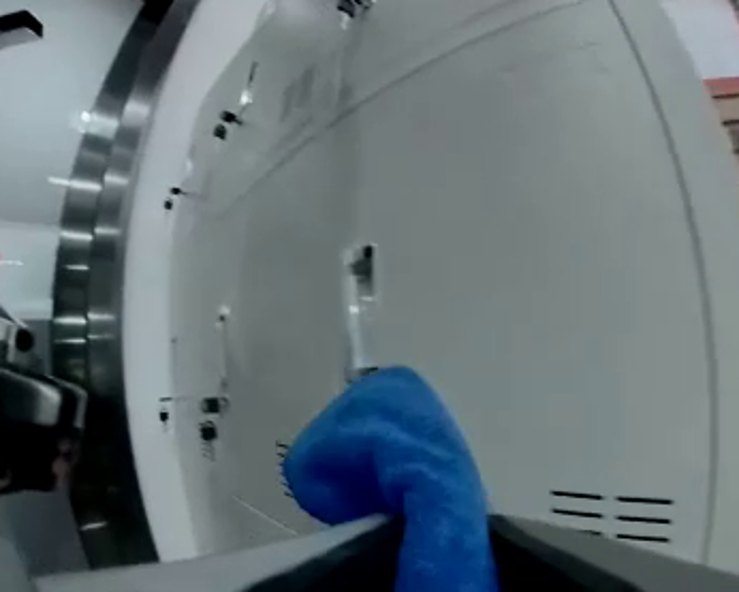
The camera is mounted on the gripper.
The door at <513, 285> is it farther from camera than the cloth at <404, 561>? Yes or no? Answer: yes
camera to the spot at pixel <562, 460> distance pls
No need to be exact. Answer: 14 cm, roughly.
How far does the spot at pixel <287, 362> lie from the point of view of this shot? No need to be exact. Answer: Roughly 34 cm from the viewpoint.
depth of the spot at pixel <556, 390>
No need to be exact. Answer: That's 15 cm.
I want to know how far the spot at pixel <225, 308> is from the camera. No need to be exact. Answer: Estimated at 47 cm.
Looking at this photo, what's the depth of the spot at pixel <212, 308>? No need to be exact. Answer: It's about 51 cm away.
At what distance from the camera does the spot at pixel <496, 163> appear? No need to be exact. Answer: 20 cm.
